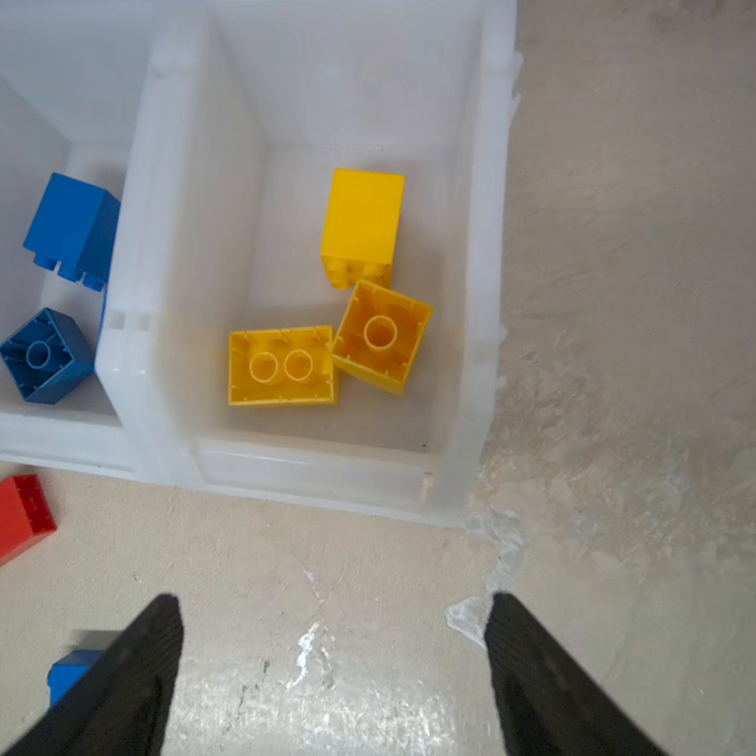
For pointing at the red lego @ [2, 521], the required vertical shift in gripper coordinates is down.
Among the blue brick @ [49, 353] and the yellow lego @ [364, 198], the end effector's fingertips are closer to the yellow lego.
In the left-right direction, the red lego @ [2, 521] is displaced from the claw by 16.3 cm to the left.
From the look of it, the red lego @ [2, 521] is 21.5 cm from the camera.
